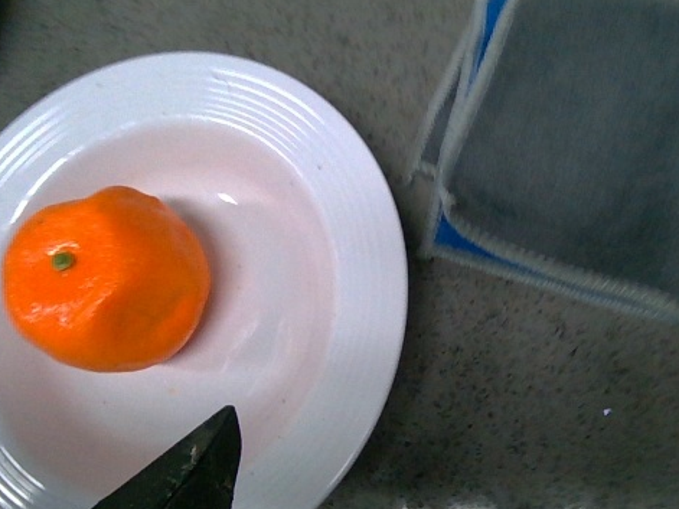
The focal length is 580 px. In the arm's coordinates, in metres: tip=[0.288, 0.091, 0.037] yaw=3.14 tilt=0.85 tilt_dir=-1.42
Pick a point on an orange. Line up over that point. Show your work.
Orange: at (107, 277)
Spot straight below the gripper: (495, 452)
Error right in the picture ≈ -0.134 m
Error up in the picture ≈ 0.057 m
Picture right, in the arm's axes = (cos(yaw), sin(yaw)) = (cos(3.14), sin(3.14)) = (-1.000, 0.002)
Picture up, in the arm's axes = (-sin(yaw), cos(yaw)) = (-0.002, -1.000)
Move = error right × picture right + error up × picture up = -0.134 × (-1.000, 0.002) + 0.057 × (-0.002, -1.000) = (0.134, -0.057) m
New position = tip + move = (0.288, 0.091) + (0.134, -0.057) = (0.422, 0.034) m
Length of the move = √(0.134² + (-0.057)²) = 0.146 m
Lined up before moving (within 0.02 m)? 0.146 ≥ 0.02, so no
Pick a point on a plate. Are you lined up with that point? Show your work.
Plate: at (219, 134)
Spot straight below the gripper: (495, 452)
Error right in the picture ≈ -0.117 m
Error up in the picture ≈ 0.136 m
Picture right, in the arm's axes = (cos(yaw), sin(yaw)) = (cos(3.14), sin(3.14)) = (-1.000, 0.002)
Picture up, in the arm's axes = (-sin(yaw), cos(yaw)) = (-0.002, -1.000)
Move = error right × picture right + error up × picture up = -0.117 × (-1.000, 0.002) + 0.136 × (-0.002, -1.000) = (0.117, -0.136) m
New position = tip + move = (0.288, 0.091) + (0.117, -0.136) = (0.405, -0.045) m
Length of the move = √(0.117² + (-0.136)²) = 0.179 m
Lined up (within 0.02 m)? 0.179 ≥ 0.02, so no
